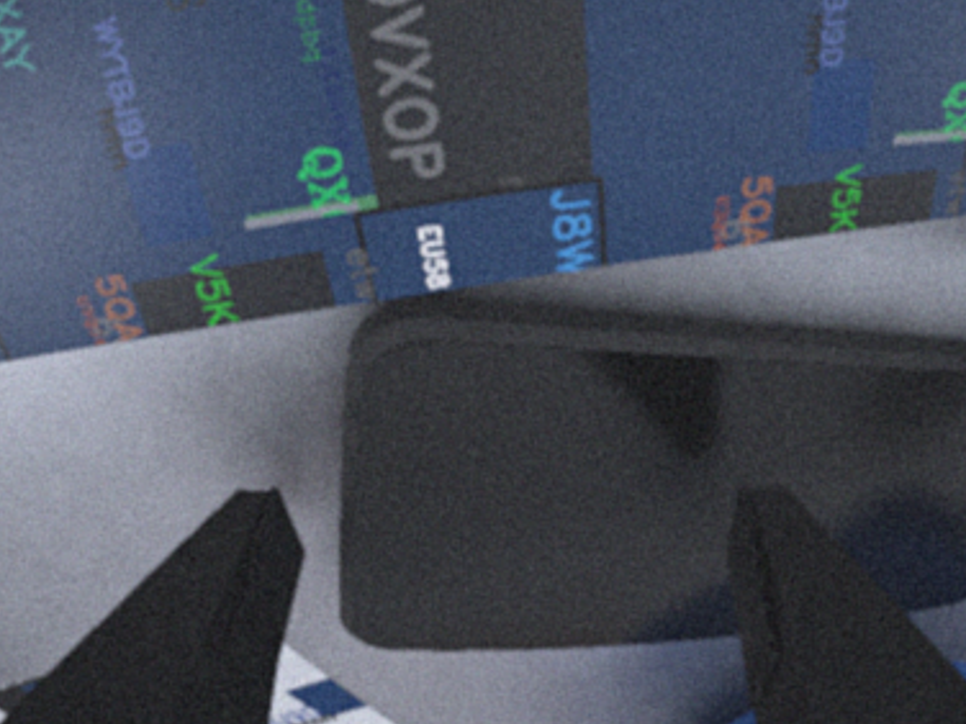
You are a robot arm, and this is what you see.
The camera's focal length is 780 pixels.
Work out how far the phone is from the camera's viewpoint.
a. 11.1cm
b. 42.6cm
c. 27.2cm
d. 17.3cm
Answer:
a.
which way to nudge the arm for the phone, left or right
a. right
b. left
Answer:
a.
